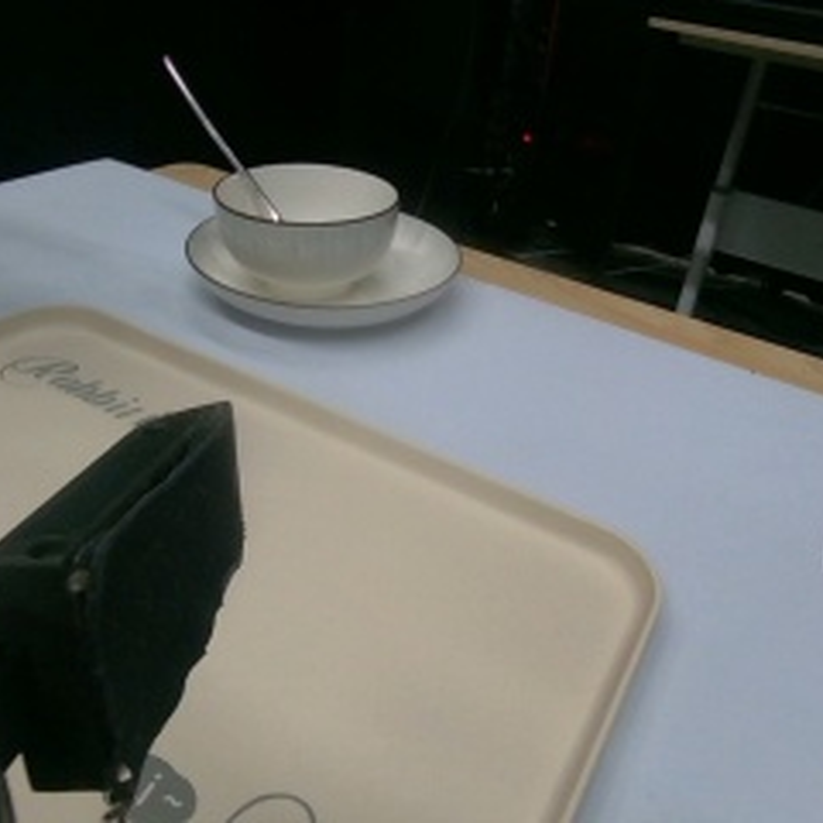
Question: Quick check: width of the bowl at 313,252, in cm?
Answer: approximately 10.1 centimeters

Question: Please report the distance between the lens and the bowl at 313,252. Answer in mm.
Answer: approximately 435 millimeters

